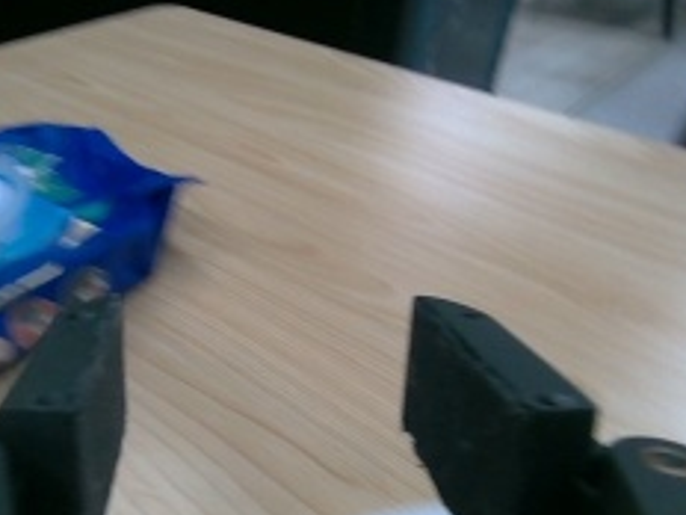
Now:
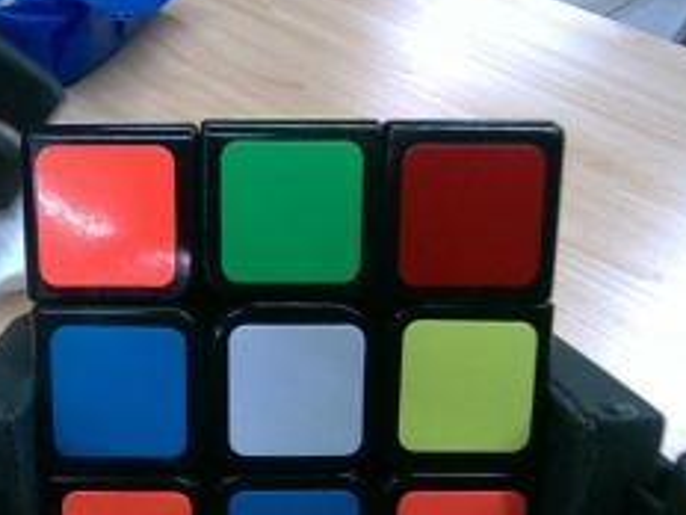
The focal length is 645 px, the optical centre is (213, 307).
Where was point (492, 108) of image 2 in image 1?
[516, 254]
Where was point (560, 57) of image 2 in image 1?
[581, 185]
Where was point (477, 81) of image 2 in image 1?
[497, 223]
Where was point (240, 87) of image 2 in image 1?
[251, 257]
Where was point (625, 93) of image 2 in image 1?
[656, 220]
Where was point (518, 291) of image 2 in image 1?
moved
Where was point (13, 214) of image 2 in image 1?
hidden
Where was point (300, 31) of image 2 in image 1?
[308, 183]
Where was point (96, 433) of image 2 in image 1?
out of view
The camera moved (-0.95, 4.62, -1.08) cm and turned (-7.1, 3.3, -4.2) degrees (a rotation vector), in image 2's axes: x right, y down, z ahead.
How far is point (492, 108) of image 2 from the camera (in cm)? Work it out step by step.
In image 1: (516, 254)
Lens distortion: small
Without the rotation = (516, 254) rotated by (7.1, -3.3, 4.2) degrees = (482, 196)
Disparity in y = 196 − 108 = 88 px
Pixels from centre = 196 − 307 = -111 px
Depth = (focal length × move down − pixels from centre × move ahead) ÷ disparity = (645 × 4.62 − (-111) × (-1.08)) ÷ 88 = (2979.9 − 119.88) ÷ 88 = 2860.02 ÷ 88 = 32.5 cm
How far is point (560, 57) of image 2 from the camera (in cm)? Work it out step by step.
In image 1: (581, 185)
Lens distortion: small
Without the rotation = (581, 185) rotated by (7.1, -3.3, 4.2) degrees = (554, 131)
Disparity in y = 131 − 57 = 74 px
Pixels from centre = 131 − 307 = -176 px
Depth = (focal length × move down − pixels from centre × move ahead) ÷ disparity = (645 × 4.62 − (-176) × (-1.08)) ÷ 74 = (2979.9 − 190.08) ÷ 74 = 2789.82 ÷ 74 = 37.7 cm
